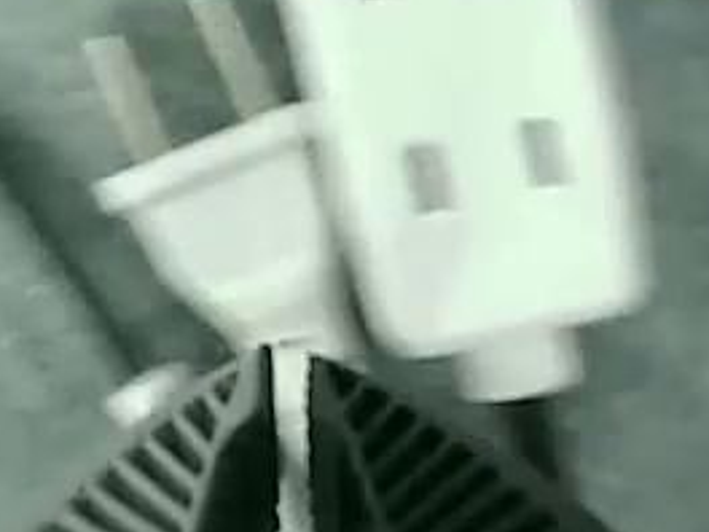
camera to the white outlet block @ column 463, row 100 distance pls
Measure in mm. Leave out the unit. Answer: 116
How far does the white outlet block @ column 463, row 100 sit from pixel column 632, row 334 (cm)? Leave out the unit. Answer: 4.0
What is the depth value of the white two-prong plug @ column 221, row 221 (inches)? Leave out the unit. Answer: 5.0
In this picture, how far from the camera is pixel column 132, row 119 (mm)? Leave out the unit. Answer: 133
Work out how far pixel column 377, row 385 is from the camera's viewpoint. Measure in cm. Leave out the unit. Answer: 12.5
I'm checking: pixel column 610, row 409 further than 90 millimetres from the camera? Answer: yes
